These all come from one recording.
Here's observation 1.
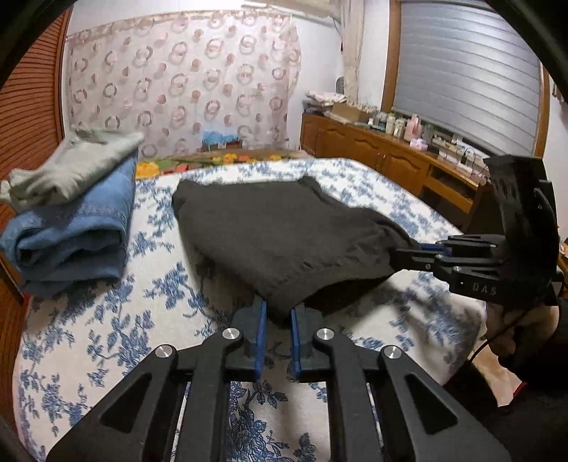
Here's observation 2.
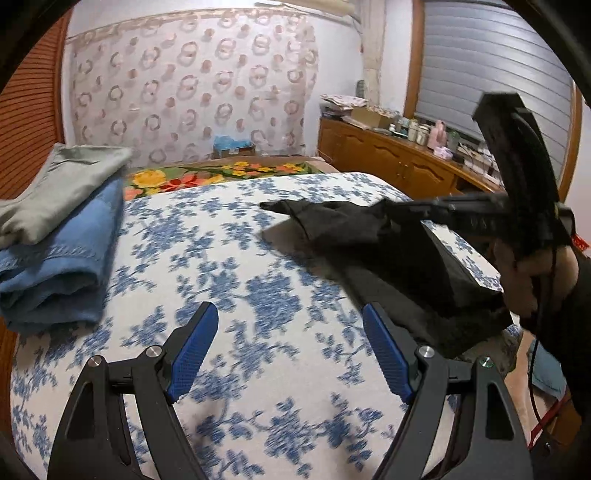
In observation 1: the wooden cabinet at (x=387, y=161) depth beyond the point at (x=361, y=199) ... 0.984 m
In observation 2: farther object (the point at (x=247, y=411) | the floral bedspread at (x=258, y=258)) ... The floral bedspread at (x=258, y=258)
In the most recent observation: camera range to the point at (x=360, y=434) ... 0.111 m
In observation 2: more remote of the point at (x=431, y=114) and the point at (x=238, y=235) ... The point at (x=431, y=114)
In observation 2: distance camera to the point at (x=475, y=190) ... 0.965 m
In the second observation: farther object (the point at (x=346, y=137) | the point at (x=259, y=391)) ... The point at (x=346, y=137)
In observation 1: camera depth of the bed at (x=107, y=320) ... 0.139 m
